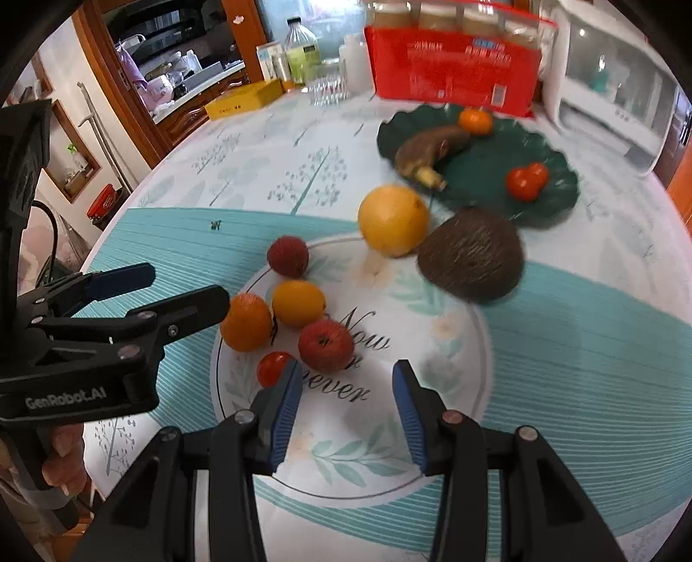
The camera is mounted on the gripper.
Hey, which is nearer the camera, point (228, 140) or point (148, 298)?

point (148, 298)

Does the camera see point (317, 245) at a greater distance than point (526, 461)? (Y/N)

Y

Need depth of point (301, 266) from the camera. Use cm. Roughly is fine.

approx. 20 centimeters

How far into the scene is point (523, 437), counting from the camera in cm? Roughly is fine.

approx. 6 centimeters

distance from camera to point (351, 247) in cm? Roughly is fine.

approx. 22 centimeters

